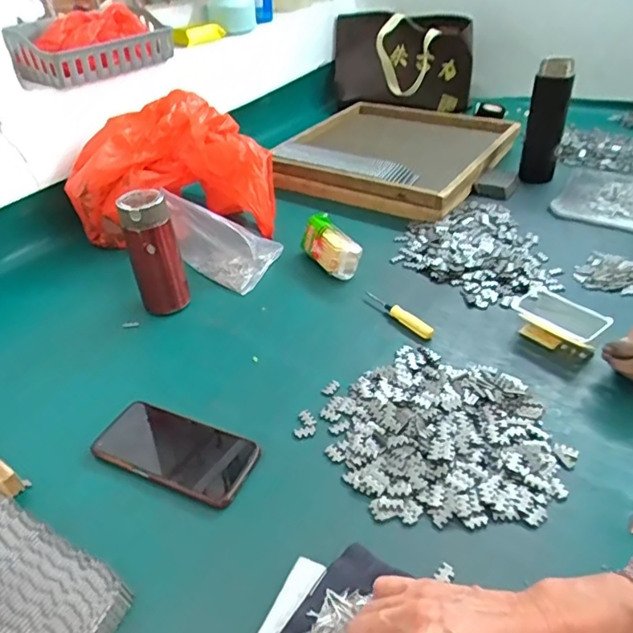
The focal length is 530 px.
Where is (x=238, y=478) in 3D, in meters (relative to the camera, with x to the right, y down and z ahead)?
(-0.074, 0.154, 0.501)

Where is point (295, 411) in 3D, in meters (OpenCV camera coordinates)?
(-0.023, 0.104, 0.575)

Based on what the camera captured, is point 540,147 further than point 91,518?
Yes

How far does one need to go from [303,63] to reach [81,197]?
808mm

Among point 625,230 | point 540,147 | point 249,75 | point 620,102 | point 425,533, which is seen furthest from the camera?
point 249,75

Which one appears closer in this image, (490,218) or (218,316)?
(218,316)

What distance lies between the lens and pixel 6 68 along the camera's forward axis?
77.4 cm

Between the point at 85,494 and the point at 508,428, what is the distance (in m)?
0.419

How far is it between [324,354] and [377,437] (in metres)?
0.151

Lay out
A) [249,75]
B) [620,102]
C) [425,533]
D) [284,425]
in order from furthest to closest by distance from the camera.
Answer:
[249,75]
[620,102]
[284,425]
[425,533]

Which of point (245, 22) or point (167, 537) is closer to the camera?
point (167, 537)

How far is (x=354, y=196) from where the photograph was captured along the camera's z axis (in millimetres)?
931

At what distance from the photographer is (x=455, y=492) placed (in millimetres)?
480

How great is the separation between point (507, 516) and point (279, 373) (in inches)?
11.29

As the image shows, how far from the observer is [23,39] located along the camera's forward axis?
79.6cm

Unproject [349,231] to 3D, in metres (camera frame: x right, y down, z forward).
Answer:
(0.055, -0.142, 0.884)

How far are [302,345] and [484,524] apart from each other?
302 mm

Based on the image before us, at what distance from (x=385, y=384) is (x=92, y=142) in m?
0.616

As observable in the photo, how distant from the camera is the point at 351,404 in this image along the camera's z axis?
57.5cm

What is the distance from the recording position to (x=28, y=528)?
1.484ft

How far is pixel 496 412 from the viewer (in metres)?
0.548

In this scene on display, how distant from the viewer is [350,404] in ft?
1.887

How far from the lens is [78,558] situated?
1.412 ft
